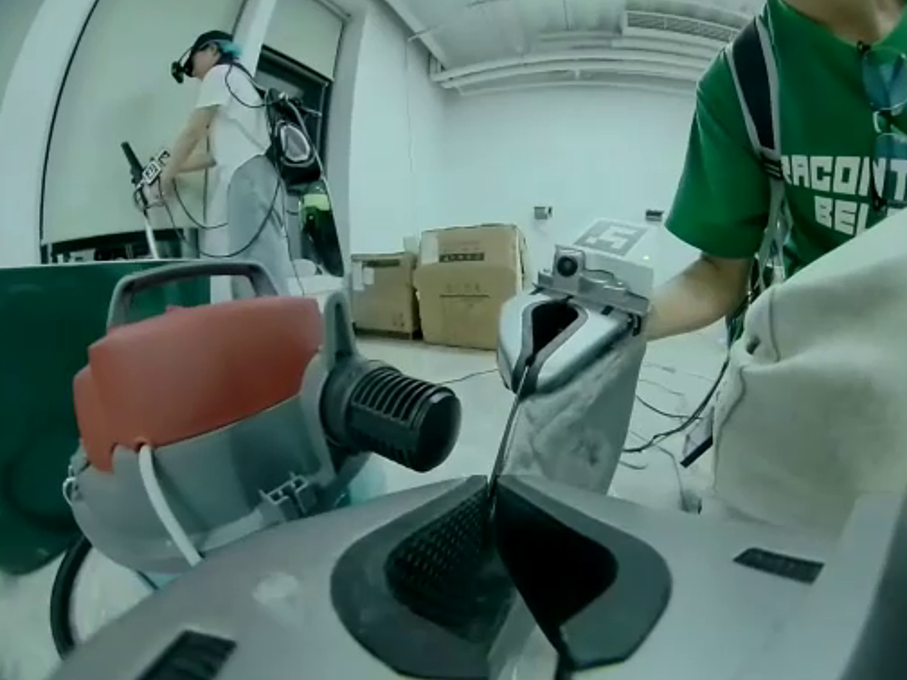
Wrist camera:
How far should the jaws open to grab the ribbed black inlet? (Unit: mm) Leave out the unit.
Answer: 47
